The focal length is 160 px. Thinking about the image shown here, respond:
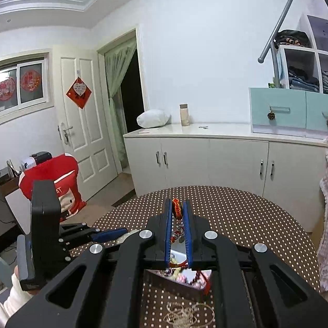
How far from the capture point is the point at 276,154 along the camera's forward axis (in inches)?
30.00

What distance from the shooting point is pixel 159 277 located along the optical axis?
19.4 centimetres

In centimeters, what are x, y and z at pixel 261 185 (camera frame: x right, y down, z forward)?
(61.0, 13.8, 87.3)

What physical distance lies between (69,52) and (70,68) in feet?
0.75

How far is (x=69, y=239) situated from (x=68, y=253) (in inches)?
1.45

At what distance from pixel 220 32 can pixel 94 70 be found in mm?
1694

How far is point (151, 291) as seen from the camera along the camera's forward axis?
21.7 cm

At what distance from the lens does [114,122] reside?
231.4 cm

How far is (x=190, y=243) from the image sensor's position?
0.07m

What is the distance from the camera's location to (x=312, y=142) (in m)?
0.60

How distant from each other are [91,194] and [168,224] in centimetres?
213.3

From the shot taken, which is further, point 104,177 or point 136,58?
point 104,177

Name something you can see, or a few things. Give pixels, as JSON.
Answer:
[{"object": "thin pale chain", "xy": [190, 314]}]

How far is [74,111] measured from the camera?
5.387 ft

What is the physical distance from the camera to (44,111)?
1.35m

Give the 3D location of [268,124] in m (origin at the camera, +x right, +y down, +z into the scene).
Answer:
(0.634, -0.240, 0.808)

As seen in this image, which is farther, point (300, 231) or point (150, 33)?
point (150, 33)

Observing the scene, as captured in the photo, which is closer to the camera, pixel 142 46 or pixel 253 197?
pixel 253 197
